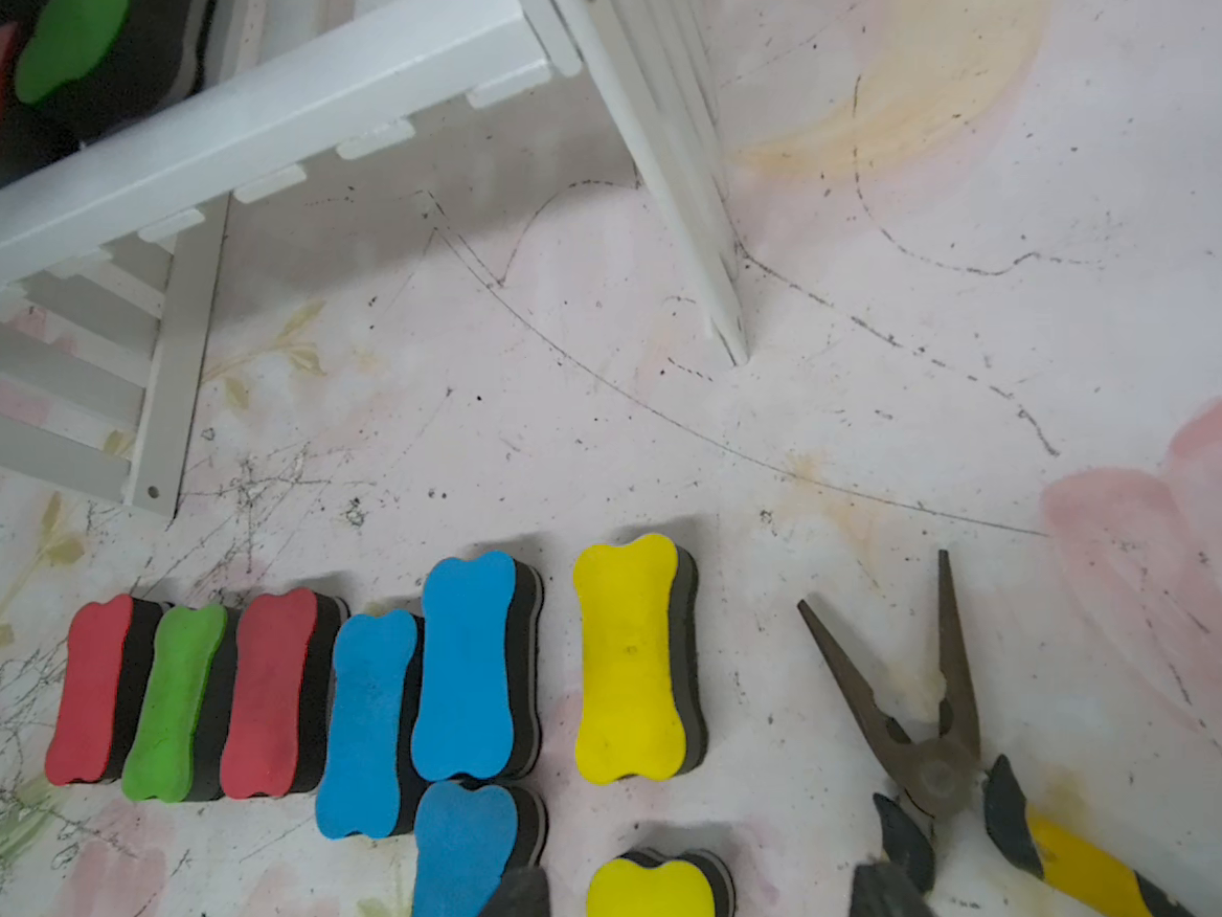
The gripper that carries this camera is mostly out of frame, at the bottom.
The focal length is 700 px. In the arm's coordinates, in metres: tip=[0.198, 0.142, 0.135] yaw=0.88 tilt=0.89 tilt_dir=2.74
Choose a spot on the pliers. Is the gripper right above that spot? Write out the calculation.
Pliers: at (934, 766)
Where the gripper would land: (833, 851)
Error right in the image ≈ 0.030 m
Error up in the image ≈ 0.021 m
Image right, in the arm's axes = (cos(yaw), sin(yaw)) = (cos(0.88), sin(0.88)) = (0.637, 0.771)
Image up, in the arm's axes = (-sin(yaw), cos(yaw)) = (-0.771, 0.637)
Move = error right · image right + error up · image up = 0.030 · (0.637, 0.771) + 0.021 · (-0.771, 0.637) = (0.003, 0.037) m
Goal = tip + move = (0.198, 0.142) + (0.003, 0.037) = (0.201, 0.179) m
Distance to move = √(0.003² + 0.037²) = 0.037 m
Lined up (within 0.02 m)? 0.037 ≥ 0.02, so no
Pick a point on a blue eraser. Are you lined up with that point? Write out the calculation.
Blue eraser: at (369, 792)
Where the gripper would land: (833, 851)
Error right in the image ≈ -0.151 m
Error up in the image ≈ 0.014 m
Image right, in the arm's axes = (cos(yaw), sin(yaw)) = (cos(0.88), sin(0.88)) = (0.637, 0.771)
Image up, in the arm's axes = (-sin(yaw), cos(yaw)) = (-0.771, 0.637)
Move = error right · image right + error up · image up = -0.151 · (0.637, 0.771) + 0.014 · (-0.771, 0.637) = (-0.107, -0.108) m
Goal = tip + move = (0.198, 0.142) + (-0.107, -0.108) = (0.091, 0.034) m
Distance to move = √((-0.107)² + (-0.108)²) = 0.152 m
Lined up (within 0.02 m)? 0.152 ≥ 0.02, so no
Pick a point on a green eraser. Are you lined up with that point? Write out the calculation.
Green eraser: at (188, 701)
Where the gripper would land: (833, 851)
Error right in the image ≈ -0.243 m
Error up in the image ≈ 0.044 m
Image right, in the arm's axes = (cos(yaw), sin(yaw)) = (cos(0.88), sin(0.88)) = (0.637, 0.771)
Image up, in the arm's axes = (-sin(yaw), cos(yaw)) = (-0.771, 0.637)
Move = error right · image right + error up · image up = -0.243 · (0.637, 0.771) + 0.044 · (-0.771, 0.637) = (-0.189, -0.159) m
Goal = tip + move = (0.198, 0.142) + (-0.189, -0.159) = (0.009, -0.017) m
Distance to move = √((-0.189)² + (-0.159)²) = 0.247 m
Lined up (within 0.02 m)? 0.247 ≥ 0.02, so no
